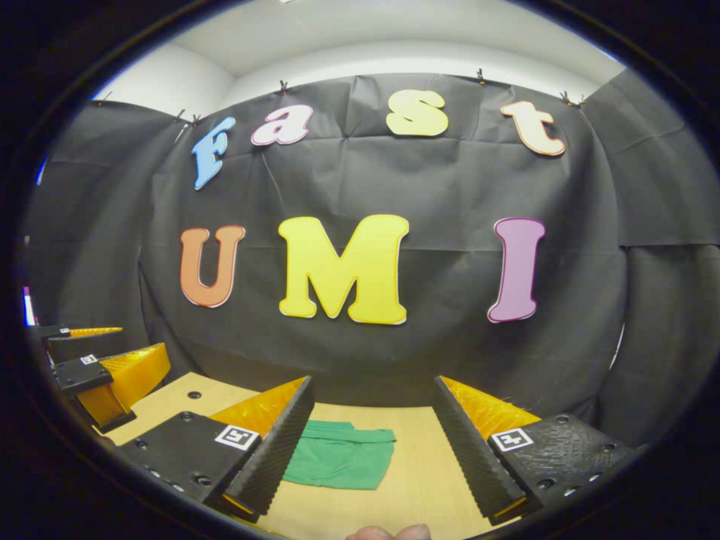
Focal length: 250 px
please estimate depth for the spot at <328, 178>
In cm, please. A rough figure will do. Use a full sentence.

Looking through the camera, the spot at <328, 178> is about 63 cm away.

please estimate depth for the spot at <420, 446>
In cm, please. A rough figure will do. Use a full sentence.

Looking through the camera, the spot at <420, 446> is about 44 cm away.

please estimate depth for the spot at <360, 401>
In cm, please. A rough figure will do. Use a full sentence.

Looking through the camera, the spot at <360, 401> is about 64 cm away.

please estimate depth for the spot at <447, 300>
In cm, please. A rough figure will do. Use a full sentence.

Looking through the camera, the spot at <447, 300> is about 56 cm away.

